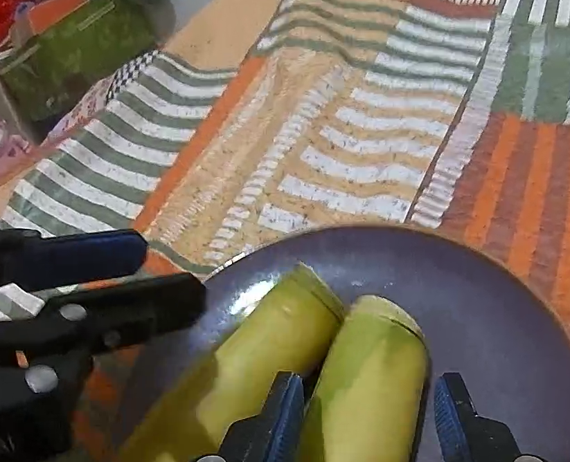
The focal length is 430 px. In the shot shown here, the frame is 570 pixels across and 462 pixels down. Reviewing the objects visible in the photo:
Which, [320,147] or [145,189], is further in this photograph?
[145,189]

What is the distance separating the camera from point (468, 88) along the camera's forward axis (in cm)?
26.8

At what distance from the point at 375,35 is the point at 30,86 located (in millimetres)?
1419

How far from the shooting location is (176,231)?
24.6 centimetres

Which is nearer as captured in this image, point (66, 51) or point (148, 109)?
point (148, 109)

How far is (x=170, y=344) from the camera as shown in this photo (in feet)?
0.621

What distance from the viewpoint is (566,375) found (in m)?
0.120

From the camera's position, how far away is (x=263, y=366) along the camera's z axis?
5.77 inches

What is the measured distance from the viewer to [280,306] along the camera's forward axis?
161 millimetres

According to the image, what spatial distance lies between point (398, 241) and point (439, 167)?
6.6cm

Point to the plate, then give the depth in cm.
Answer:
[517, 322], 14.2 cm

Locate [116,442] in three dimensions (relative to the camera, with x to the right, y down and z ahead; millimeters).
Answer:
(-78, 88, 161)

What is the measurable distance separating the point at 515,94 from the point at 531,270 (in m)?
0.158

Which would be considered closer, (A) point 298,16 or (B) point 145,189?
(B) point 145,189

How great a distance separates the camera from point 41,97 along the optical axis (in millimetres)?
1296

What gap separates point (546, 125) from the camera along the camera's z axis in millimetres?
233

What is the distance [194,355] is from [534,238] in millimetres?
165

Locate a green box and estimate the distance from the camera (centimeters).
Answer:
(81, 45), 121.9 centimeters

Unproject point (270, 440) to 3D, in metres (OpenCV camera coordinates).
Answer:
(-0.004, 0.042, 0.080)
